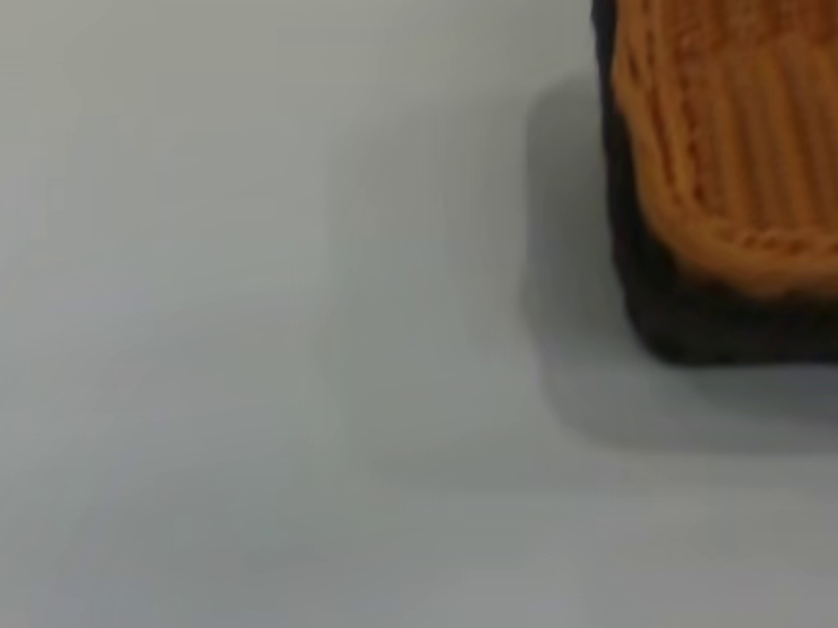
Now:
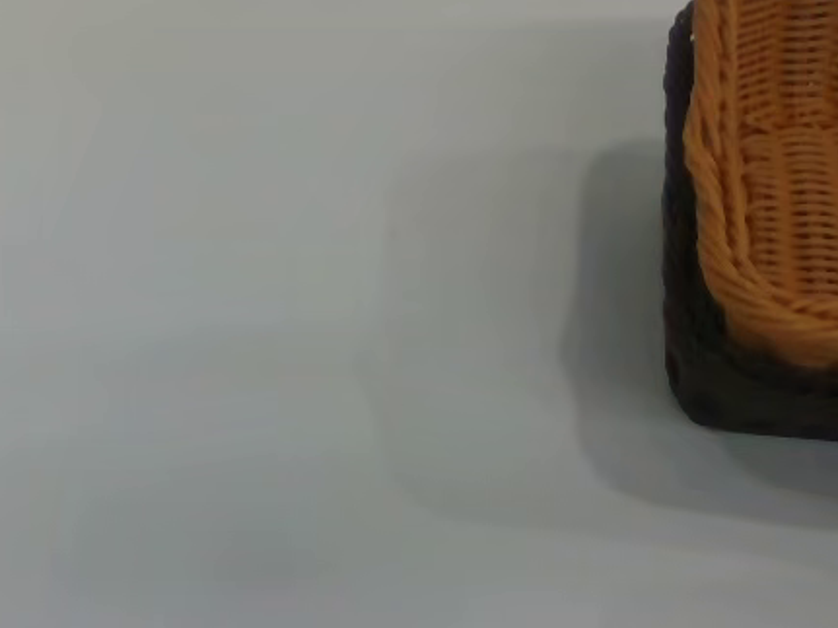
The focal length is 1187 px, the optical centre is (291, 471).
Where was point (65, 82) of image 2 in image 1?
out of view
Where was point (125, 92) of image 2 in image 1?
[47, 93]
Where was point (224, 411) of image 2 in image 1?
[183, 408]
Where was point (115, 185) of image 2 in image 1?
[48, 190]
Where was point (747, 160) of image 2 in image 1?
[686, 86]
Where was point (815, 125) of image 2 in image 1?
[751, 41]
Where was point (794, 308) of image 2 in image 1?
[741, 240]
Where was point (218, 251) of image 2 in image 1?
[160, 246]
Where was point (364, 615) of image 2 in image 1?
[347, 599]
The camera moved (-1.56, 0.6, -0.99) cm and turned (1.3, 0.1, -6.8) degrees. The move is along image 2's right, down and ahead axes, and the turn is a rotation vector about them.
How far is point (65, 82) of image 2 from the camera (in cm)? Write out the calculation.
Same point in image 1: out of view, so can't triangulate
Depth ~ 61.8 cm
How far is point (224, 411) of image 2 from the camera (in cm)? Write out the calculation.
Same point in image 1: (183, 408)
Lens distortion: small
With the camera's turn undone = (183, 408) rotated by (-1.3, -0.1, 6.8) degrees = (188, 422)
Shift in x = 188 - 224 = -36 px
Pixels from centre = 188 - 291 = -103 px
Depth = (focal length * move right - pixels from centre * move ahead) / shift = (1187 * (-1.56) - (-103) * (-0.99)) / (-36) = (-1851.72 - 101.97) / (-36) = -1953.69 / (-36) = 54.3 cm
